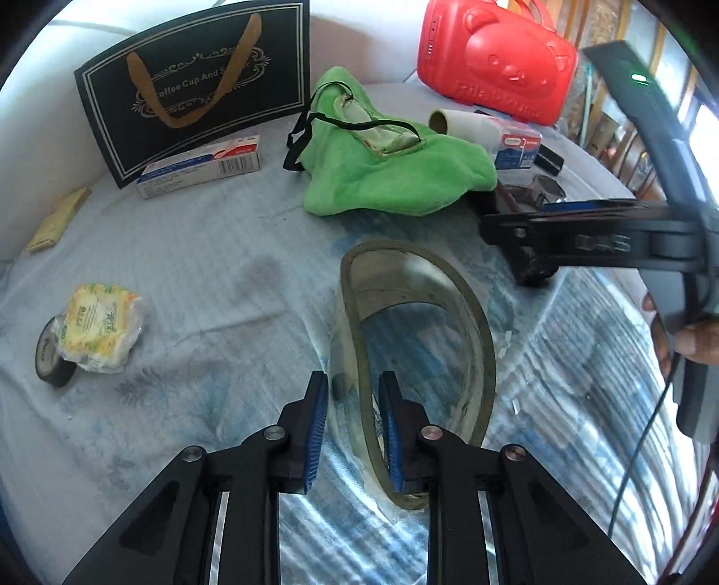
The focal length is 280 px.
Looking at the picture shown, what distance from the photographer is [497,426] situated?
0.13m

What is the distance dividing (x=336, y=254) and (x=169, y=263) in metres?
0.12

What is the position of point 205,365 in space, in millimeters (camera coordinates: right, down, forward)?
(-83, 32, 136)

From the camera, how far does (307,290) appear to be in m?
0.16

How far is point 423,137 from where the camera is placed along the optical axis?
0.20 meters

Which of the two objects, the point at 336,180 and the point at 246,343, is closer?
the point at 246,343

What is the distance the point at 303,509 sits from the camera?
104 mm

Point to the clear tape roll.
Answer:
(418, 356)

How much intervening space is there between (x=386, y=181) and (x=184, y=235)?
0.16 meters

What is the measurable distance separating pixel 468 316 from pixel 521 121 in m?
0.55

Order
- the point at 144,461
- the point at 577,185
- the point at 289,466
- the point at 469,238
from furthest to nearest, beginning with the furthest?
1. the point at 577,185
2. the point at 469,238
3. the point at 144,461
4. the point at 289,466

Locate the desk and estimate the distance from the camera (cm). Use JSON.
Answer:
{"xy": [216, 279], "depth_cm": 16.4}

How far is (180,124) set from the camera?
216 mm

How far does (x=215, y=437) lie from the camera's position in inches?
4.61

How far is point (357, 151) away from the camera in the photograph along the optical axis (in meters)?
0.18

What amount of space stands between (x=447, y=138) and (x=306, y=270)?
0.522 ft

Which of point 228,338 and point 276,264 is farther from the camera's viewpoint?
point 276,264

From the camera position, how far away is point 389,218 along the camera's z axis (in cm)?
19.9

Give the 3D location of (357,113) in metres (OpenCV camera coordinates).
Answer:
(0.003, -0.172, 0.203)
